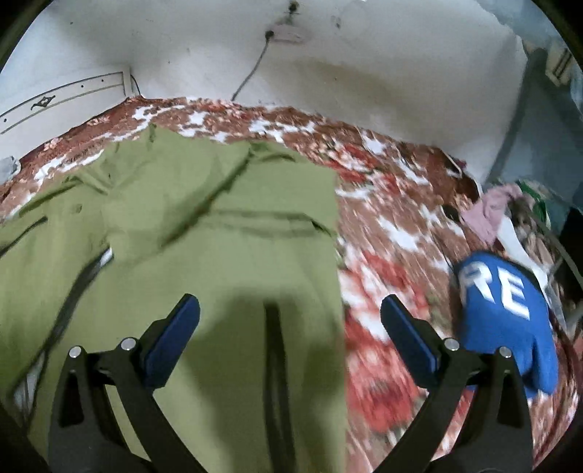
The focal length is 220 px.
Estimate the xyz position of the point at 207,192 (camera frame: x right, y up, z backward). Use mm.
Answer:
(-132, 69, -326)

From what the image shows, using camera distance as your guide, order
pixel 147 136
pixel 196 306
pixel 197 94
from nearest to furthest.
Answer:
1. pixel 196 306
2. pixel 147 136
3. pixel 197 94

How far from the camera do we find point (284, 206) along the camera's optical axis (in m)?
0.385

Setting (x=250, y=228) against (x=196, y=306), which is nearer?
(x=196, y=306)

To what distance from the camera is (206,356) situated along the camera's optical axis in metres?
0.170

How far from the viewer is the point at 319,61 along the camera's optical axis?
73.3 centimetres

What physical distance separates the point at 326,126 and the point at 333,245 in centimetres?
69.6

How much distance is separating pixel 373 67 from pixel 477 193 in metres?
0.706

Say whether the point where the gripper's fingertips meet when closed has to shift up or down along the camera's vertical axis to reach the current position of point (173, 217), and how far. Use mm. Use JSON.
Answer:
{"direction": "up", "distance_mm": 64}

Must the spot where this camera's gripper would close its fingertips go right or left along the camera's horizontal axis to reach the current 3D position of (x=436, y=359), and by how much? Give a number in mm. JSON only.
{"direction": "right", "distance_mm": 50}

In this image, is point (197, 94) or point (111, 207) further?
point (197, 94)

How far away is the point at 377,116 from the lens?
2.746 ft

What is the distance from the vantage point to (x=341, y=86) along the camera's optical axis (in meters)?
0.789

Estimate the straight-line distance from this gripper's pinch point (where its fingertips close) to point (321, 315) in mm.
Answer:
114

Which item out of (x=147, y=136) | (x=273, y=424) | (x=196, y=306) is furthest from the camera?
(x=147, y=136)

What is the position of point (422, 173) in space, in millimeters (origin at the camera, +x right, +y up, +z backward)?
(541, 263, -787)

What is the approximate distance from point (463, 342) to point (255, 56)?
3.846 feet

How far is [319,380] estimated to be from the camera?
0.569 feet

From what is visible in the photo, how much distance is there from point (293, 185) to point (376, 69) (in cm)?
74.6

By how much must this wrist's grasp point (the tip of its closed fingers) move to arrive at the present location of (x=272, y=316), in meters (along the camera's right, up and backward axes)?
(-0.022, -0.045, -0.092)

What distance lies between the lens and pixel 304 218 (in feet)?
1.202

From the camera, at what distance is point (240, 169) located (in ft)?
1.448

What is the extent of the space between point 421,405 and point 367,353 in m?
0.103

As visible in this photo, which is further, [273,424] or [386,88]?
[386,88]

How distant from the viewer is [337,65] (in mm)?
731

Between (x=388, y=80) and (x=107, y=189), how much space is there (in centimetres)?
104.5

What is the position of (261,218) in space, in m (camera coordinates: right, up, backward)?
(-0.048, 0.029, -0.344)
